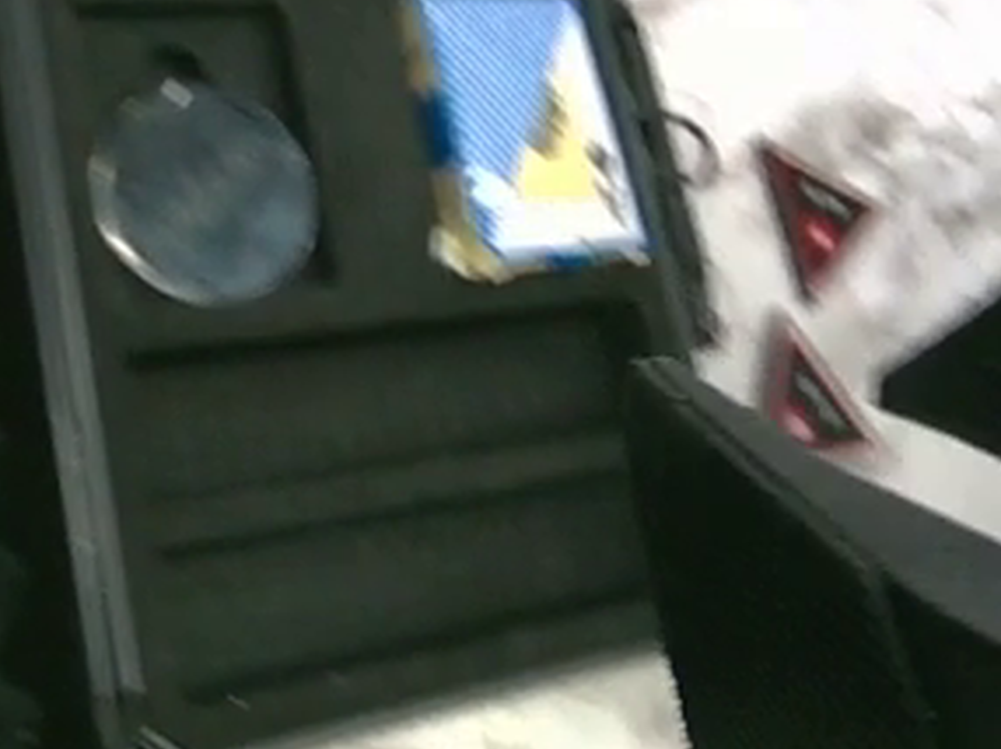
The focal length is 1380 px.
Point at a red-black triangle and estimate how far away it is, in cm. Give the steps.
Pixel: (803, 397)
Endpoints: (765, 352), (847, 452)
Apparent span = √((847 − 765)² + (452 − 352)²) = 129 px
Actual span ≈ 5.1 cm
Depth = focal length × actual span / apparent span = 1380 × 5.1 / 129 = 54.6 cm
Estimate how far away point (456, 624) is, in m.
0.401
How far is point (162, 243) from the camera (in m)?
0.384
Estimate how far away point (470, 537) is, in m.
0.410
